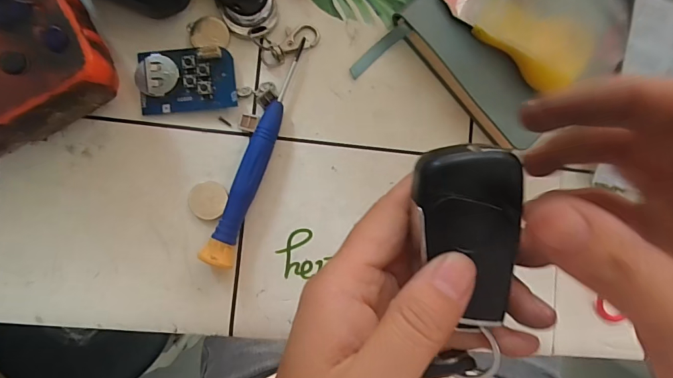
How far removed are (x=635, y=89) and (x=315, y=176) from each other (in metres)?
0.141

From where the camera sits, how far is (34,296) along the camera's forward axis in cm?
19.3

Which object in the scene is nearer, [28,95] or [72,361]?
[28,95]

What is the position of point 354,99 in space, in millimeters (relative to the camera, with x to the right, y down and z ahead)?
(10, -49, 219)

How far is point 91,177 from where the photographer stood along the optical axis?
0.200m

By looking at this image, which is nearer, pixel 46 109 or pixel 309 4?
pixel 46 109

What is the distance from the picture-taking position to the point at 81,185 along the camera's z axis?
199mm

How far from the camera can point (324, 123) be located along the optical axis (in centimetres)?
21.7

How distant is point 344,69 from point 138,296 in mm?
158

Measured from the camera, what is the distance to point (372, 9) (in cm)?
22.3

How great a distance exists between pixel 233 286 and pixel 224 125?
83 mm

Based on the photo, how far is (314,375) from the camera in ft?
0.397

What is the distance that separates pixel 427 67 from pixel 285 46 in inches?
3.11

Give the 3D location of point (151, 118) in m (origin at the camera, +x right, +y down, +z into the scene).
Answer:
(-0.095, -0.036, 0.205)

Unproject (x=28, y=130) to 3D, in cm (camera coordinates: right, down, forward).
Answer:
(-13.4, -2.6, 17.5)

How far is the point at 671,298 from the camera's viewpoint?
0.333 ft

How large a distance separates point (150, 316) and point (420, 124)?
17.2cm

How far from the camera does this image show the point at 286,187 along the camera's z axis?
8.38 inches

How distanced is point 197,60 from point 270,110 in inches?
1.75

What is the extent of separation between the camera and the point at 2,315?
194mm

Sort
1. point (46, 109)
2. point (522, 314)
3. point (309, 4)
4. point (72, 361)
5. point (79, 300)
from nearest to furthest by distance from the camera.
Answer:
point (522, 314)
point (46, 109)
point (79, 300)
point (309, 4)
point (72, 361)

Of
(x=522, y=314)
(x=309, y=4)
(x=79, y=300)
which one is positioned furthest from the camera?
(x=309, y=4)

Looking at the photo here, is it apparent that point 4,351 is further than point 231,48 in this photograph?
Yes
